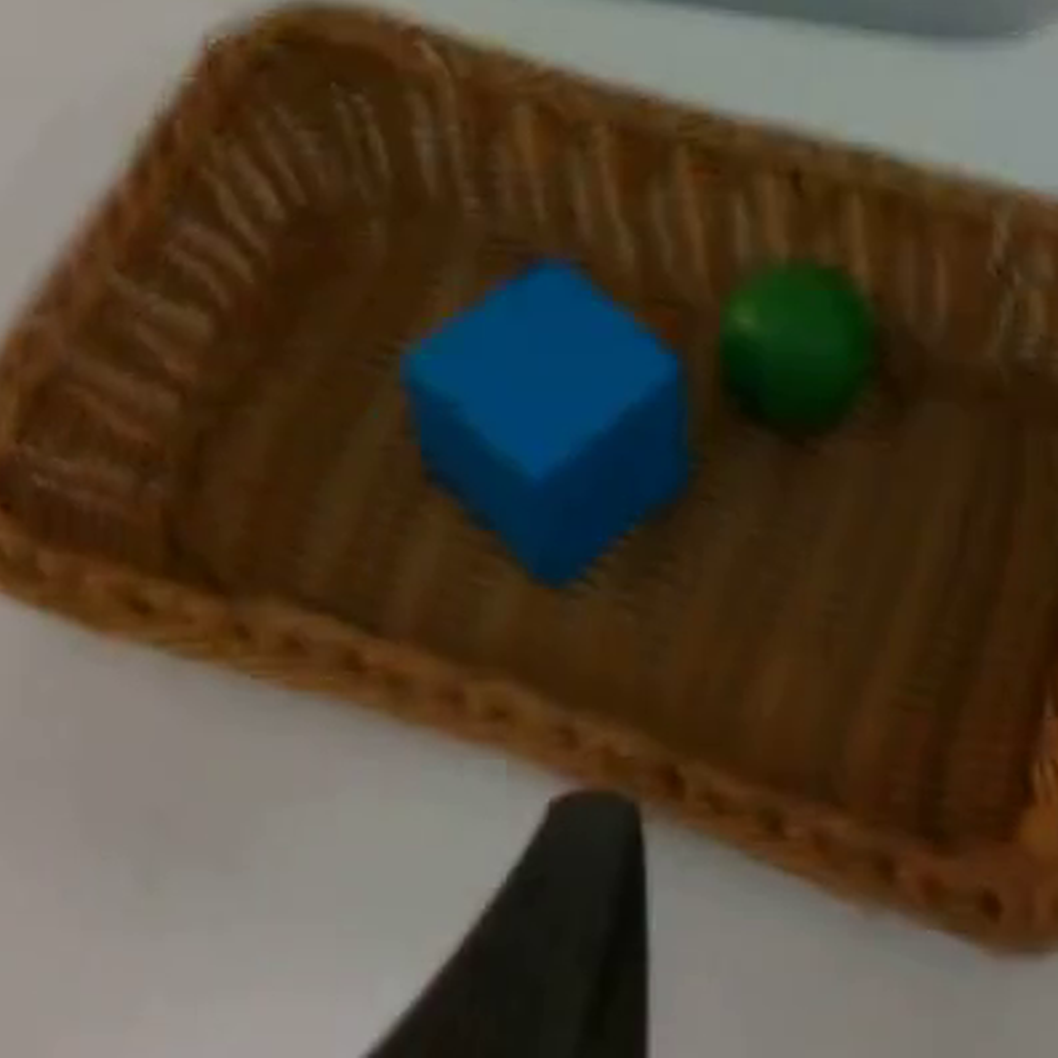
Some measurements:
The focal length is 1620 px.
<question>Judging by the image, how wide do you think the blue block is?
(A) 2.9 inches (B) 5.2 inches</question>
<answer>A</answer>
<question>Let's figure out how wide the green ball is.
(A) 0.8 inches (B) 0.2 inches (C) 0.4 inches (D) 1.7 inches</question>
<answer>D</answer>
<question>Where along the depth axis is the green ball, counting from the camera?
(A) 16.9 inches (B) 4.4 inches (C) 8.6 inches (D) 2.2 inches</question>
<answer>A</answer>
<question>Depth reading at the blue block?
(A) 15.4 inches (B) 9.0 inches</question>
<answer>A</answer>
